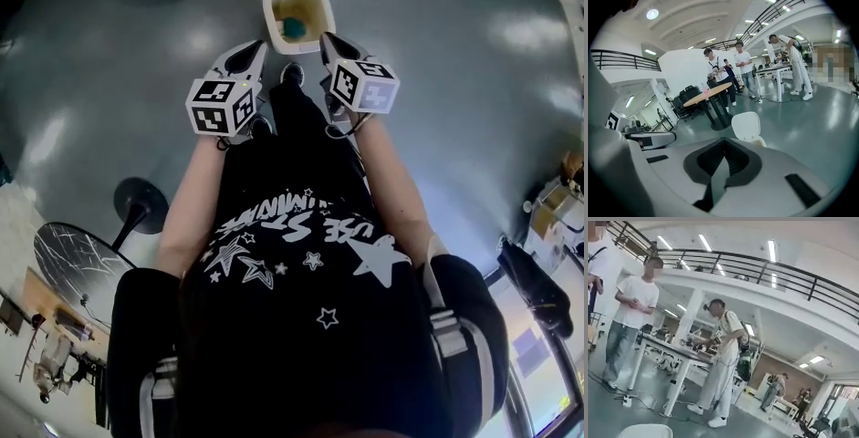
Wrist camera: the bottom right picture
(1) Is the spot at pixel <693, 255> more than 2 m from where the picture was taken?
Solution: Yes.
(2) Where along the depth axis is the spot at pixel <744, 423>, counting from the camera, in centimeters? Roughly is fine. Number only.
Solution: 242
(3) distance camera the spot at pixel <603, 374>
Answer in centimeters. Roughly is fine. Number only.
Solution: 160
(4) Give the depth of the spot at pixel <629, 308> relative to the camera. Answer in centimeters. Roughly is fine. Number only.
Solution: 180
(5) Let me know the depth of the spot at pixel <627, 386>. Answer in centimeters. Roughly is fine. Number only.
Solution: 174
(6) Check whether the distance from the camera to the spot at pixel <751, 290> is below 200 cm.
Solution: No.
